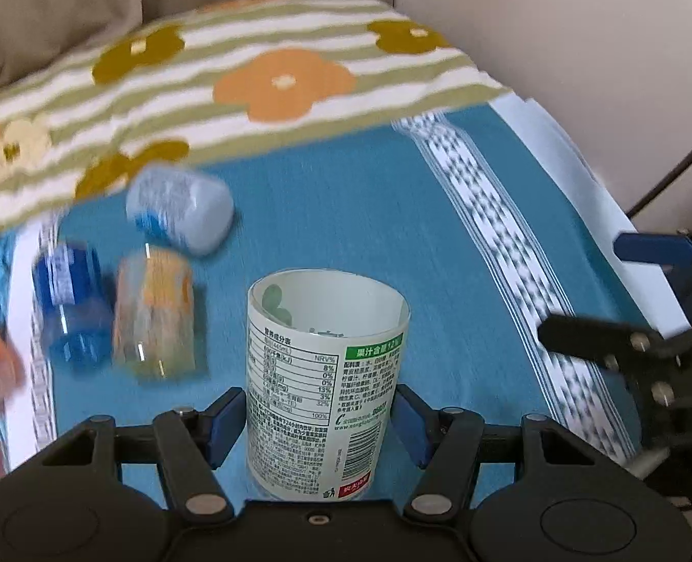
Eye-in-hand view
Is there a blue cloth in view? Write 1 for yes and 0 for no.
=> 1
What's the camera's distance to the surface at column 266, row 116 in inches?
=> 26.0 inches
From where this photo was taken, how far away is the surface at column 265, row 413 in inches?
=> 4.7 inches
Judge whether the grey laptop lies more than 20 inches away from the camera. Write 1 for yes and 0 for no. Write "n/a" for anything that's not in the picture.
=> n/a
